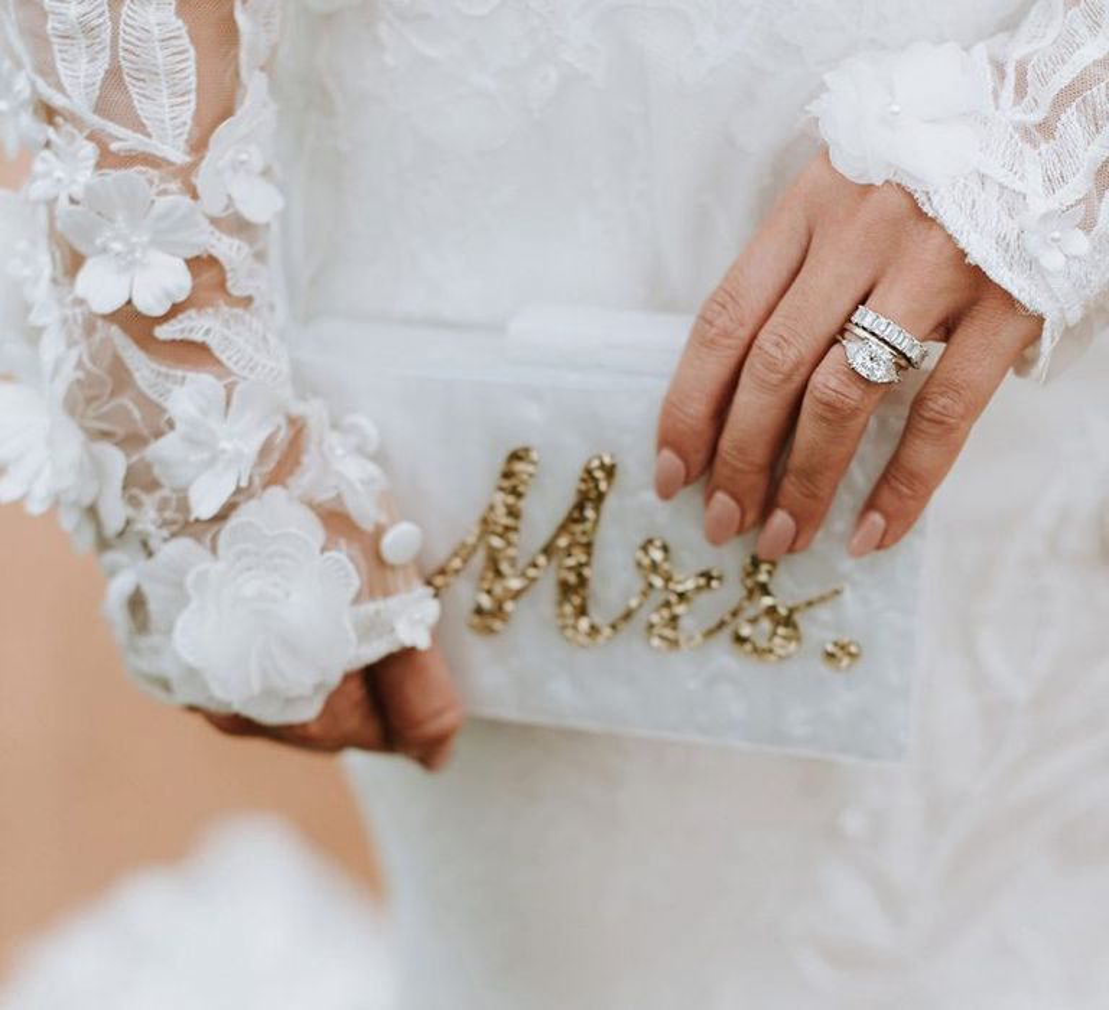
Prompt: Depth to the stacked ring located at (x=880, y=347), please. I need it in inches.
Response: 20.3 in

Prompt: Depth to the white fabric flower located at (x=272, y=612), please. I need it in inches.
Response: 21.8 in

Prompt: Depth to the white clutch purse located at (x=618, y=550), please. I need it in inches.
Response: 22.9 in

Prompt: Depth to the spot at (x=96, y=191), please. I need it in inches.
Response: 20.8 in

